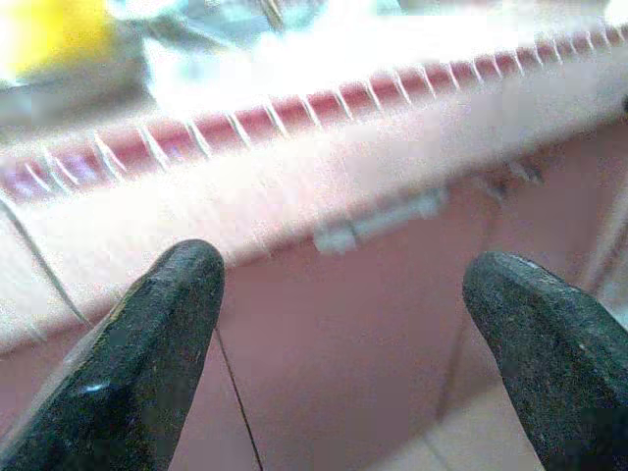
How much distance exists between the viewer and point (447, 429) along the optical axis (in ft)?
2.725

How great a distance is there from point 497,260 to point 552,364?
0.092 ft

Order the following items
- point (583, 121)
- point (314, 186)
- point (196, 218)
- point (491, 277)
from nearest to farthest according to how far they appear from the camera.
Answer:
point (491, 277)
point (196, 218)
point (314, 186)
point (583, 121)

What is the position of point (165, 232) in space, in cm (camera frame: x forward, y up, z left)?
(19.8, 0.1, 7.6)

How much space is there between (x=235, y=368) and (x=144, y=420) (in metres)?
0.348

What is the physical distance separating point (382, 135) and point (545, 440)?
0.614 ft

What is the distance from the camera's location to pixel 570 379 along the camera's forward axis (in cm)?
6.5

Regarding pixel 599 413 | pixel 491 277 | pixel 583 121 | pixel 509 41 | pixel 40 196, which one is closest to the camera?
pixel 599 413

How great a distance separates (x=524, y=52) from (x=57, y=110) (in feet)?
0.929

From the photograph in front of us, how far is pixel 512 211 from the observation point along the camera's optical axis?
1.553 ft

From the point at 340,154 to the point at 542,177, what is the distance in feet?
1.127

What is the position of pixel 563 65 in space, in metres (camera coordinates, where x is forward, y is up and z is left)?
(0.281, 0.120, -0.176)

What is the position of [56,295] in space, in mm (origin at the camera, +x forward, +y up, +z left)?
(188, -30, 125)

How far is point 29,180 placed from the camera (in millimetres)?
161

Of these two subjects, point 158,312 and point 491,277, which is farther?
point 491,277

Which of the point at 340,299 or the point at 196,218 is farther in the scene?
the point at 340,299

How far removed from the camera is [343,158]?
9.01 inches

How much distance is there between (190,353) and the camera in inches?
3.10

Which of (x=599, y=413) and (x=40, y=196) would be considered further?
(x=40, y=196)

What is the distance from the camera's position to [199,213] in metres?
0.202

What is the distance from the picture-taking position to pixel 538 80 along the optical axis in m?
0.276

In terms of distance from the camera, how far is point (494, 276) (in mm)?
90

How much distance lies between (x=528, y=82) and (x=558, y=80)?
0.114ft
